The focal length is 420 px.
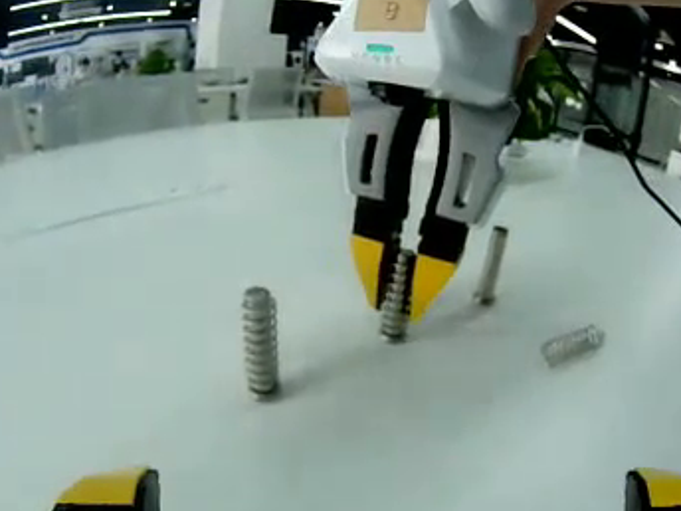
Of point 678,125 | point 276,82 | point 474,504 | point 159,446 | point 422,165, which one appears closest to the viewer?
point 474,504

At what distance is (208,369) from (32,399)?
110 millimetres

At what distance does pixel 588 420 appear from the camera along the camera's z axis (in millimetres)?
185

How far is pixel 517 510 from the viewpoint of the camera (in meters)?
0.139

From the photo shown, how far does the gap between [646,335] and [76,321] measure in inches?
16.73

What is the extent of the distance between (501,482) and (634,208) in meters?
0.707

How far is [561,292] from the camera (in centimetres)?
31.8

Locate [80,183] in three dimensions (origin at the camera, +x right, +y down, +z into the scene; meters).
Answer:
(-0.411, -0.122, 0.563)

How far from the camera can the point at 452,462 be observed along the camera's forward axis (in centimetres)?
16.5

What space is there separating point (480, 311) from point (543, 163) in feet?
2.552

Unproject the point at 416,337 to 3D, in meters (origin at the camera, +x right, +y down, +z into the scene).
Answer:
(0.047, 0.051, 0.253)

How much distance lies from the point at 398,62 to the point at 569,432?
0.189 m

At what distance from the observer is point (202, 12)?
4.629 m

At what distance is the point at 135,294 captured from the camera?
0.284 meters

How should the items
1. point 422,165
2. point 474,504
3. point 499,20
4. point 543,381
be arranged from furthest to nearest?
1. point 422,165
2. point 543,381
3. point 474,504
4. point 499,20

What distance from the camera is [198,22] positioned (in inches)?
186.84

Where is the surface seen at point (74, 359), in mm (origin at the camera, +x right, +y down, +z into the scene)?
(-164, 58, 213)

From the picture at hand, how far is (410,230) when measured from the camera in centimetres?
42.2

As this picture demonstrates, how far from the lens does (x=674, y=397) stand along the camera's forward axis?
19.6cm

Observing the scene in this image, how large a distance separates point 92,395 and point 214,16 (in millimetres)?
5472

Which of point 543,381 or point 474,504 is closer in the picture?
point 474,504

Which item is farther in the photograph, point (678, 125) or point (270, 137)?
point (678, 125)
